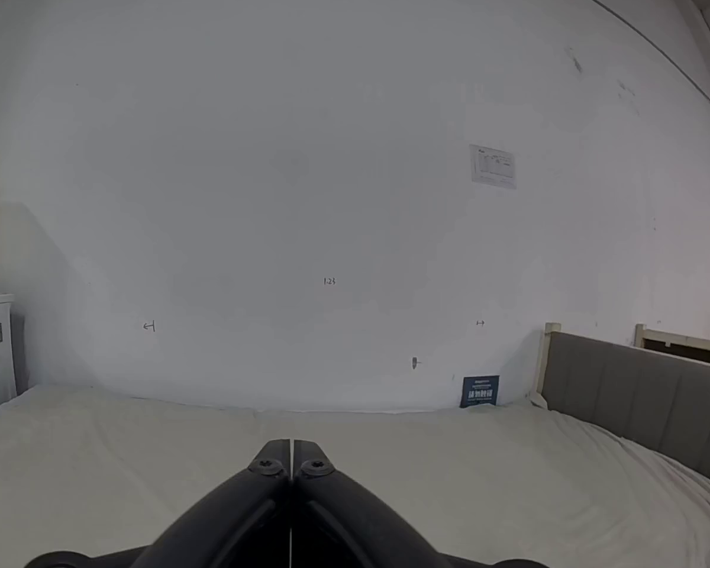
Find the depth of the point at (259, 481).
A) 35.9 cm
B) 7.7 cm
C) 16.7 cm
B) 7.7 cm
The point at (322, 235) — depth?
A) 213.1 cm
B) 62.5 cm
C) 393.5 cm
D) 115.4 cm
D) 115.4 cm
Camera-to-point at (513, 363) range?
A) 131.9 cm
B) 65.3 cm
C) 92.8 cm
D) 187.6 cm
A) 131.9 cm
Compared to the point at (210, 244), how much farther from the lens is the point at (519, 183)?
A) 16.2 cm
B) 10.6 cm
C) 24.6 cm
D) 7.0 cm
C) 24.6 cm
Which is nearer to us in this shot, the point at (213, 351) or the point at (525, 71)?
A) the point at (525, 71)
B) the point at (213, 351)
B) the point at (213, 351)
